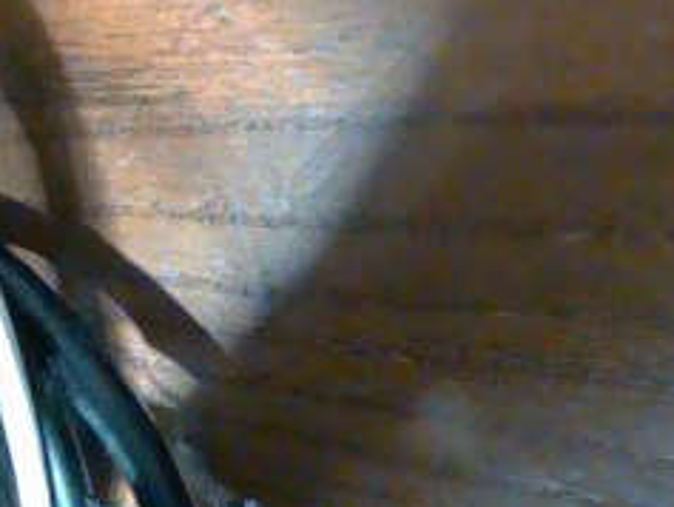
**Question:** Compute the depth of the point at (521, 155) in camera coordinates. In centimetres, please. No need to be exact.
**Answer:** I'd say 6 cm.

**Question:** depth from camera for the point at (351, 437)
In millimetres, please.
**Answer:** It's roughly 80 mm from the lens.

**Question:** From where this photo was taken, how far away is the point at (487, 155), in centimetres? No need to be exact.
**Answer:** It's roughly 6 cm from the lens.

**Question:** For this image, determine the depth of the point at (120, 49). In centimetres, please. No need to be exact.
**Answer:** Its depth is about 7 cm.

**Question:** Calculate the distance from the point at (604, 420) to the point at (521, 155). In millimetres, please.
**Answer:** approx 20 mm

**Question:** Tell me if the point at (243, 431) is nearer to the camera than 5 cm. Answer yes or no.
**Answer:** No

